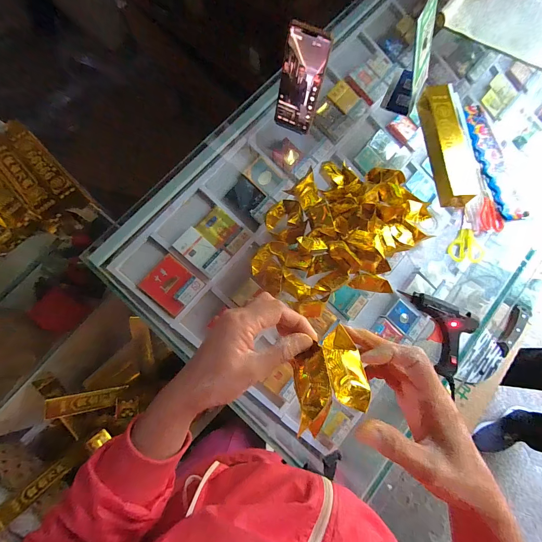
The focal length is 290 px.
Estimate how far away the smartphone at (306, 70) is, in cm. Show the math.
Opposite edges: (312, 25), (293, 131)
True span parallel to the image plane ≈ 18.7 cm
Apparent span = √((312 − 293)² + (131 − 25)²) = 108 px
Distance from the camera = focal length × true span ÷ apparent span = 290 × 18.7 ÷ 108 = 50.2 cm
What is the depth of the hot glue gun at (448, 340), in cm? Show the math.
Opposite edges: (402, 291), (453, 399)
True span parallel to the image plane ≈ 18.6 cm
Apparent span = √((453 − 402)² + (399 − 291)²) = 119 px
Distance from the camera = focal length × true span ÷ apparent span = 290 × 18.6 ÷ 119 = 45.3 cm
